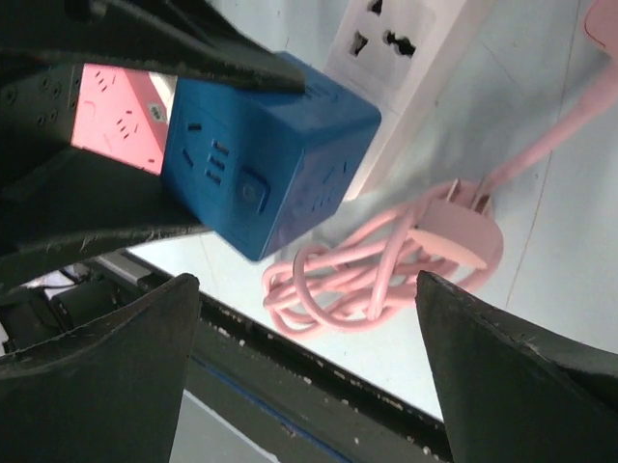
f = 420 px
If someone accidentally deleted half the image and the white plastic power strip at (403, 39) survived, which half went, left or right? left
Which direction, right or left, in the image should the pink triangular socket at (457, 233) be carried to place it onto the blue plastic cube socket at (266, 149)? left
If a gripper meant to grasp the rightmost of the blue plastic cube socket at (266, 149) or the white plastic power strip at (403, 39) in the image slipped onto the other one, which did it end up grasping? the blue plastic cube socket
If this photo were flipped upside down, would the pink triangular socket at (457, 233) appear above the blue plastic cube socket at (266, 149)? yes
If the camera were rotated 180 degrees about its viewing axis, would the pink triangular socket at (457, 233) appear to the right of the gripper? no
